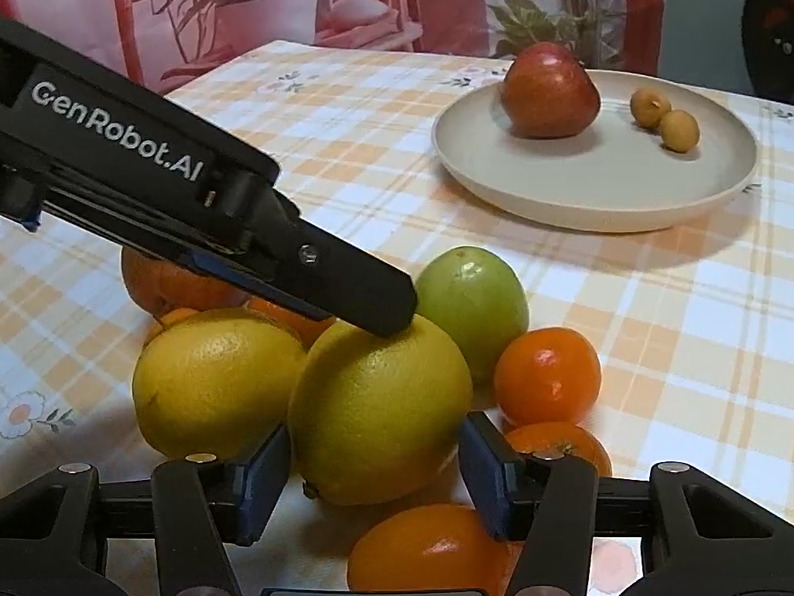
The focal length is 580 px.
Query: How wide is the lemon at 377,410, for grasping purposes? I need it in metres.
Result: About 0.049 m.
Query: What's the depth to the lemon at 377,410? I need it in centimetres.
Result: About 14.4 cm.
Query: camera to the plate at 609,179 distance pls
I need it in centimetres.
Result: About 30.5 cm.
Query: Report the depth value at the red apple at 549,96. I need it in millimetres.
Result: About 319 mm.
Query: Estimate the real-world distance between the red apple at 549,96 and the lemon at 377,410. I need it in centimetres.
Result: About 25.1 cm.
